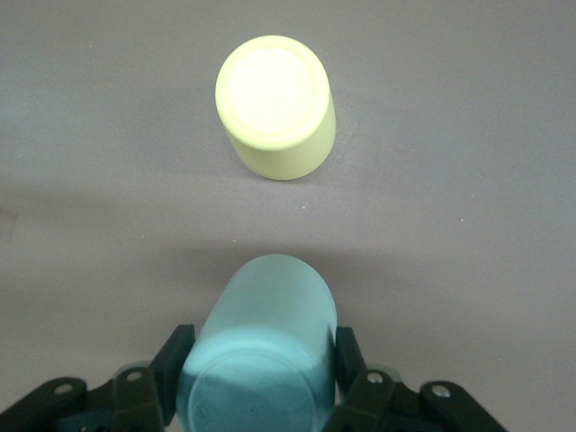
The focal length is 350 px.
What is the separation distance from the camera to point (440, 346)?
0.821ft

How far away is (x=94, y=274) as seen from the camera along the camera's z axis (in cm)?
26.1

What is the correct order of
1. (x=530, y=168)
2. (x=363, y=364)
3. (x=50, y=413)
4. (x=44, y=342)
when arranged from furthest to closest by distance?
(x=44, y=342) → (x=530, y=168) → (x=363, y=364) → (x=50, y=413)

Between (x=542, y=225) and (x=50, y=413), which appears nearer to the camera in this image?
(x=50, y=413)

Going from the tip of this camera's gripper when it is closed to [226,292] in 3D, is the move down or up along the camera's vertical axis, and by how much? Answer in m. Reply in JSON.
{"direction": "up", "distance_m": 0.022}

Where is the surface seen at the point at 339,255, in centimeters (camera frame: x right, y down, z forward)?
(3.6, 2.7, 25.1)

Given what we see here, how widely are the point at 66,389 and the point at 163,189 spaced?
170 mm

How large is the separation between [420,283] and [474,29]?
0.601ft

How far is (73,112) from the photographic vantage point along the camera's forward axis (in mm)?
257

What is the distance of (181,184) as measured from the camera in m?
0.26

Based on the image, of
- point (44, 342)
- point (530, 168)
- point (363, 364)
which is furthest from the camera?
point (44, 342)

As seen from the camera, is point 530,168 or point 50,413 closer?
point 50,413

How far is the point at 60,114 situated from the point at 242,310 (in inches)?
8.79

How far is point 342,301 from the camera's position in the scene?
25.3 cm

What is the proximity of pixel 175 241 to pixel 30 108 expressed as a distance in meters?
0.15

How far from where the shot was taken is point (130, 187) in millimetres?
257

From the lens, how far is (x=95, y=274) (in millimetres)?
260

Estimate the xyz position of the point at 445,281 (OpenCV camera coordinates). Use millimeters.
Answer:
(111, 46, 248)

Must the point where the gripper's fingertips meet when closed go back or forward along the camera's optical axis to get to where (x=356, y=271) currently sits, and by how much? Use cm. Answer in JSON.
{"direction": "forward", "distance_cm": 8.7}

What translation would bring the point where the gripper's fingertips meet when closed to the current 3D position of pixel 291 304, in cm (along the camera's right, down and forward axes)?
(1.1, -2.3, -1.7)

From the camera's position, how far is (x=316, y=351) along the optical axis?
0.12 meters

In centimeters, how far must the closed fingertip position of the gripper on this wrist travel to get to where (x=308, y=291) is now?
3.1

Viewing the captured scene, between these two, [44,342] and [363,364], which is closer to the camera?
[363,364]

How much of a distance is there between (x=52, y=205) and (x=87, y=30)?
0.13 meters

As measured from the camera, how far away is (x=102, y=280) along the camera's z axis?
26.0 centimetres

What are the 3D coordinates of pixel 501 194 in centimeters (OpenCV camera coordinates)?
(15.0, -1.6, 24.4)

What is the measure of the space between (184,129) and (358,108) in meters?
0.13
